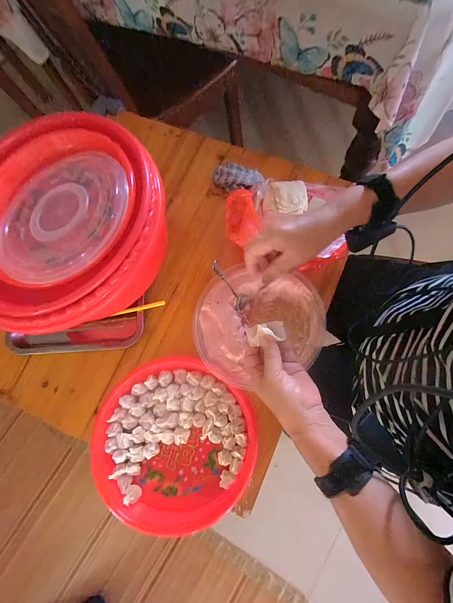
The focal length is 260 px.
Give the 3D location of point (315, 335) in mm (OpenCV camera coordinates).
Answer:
(173, 72, 478)

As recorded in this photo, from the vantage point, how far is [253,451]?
42.9 centimetres

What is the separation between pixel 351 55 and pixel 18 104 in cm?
188.8

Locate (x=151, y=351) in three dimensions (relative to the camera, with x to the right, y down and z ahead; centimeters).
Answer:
(-13.8, 10.5, 52.6)

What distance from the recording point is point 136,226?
42.3 centimetres

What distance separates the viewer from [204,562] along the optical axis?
902 mm

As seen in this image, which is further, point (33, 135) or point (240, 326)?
point (33, 135)

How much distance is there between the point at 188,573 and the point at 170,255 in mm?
1150

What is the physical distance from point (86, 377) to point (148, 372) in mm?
139

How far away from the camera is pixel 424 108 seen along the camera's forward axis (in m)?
0.579

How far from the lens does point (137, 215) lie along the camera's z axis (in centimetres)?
42.8

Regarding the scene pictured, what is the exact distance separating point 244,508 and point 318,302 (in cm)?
38.2

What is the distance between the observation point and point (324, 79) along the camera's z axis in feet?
1.879

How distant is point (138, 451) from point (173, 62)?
1.048 meters

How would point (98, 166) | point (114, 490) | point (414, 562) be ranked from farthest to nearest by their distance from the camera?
point (98, 166), point (114, 490), point (414, 562)

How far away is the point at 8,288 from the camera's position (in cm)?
44.6

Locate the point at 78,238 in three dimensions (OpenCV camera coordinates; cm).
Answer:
(-21.9, -8.9, 45.2)

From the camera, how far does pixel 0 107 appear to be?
1.745m

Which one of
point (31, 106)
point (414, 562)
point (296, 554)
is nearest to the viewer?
point (414, 562)

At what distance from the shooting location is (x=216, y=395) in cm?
46.1

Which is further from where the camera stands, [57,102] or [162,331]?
[57,102]

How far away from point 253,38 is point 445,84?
0.410m

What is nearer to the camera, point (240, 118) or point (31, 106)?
point (240, 118)
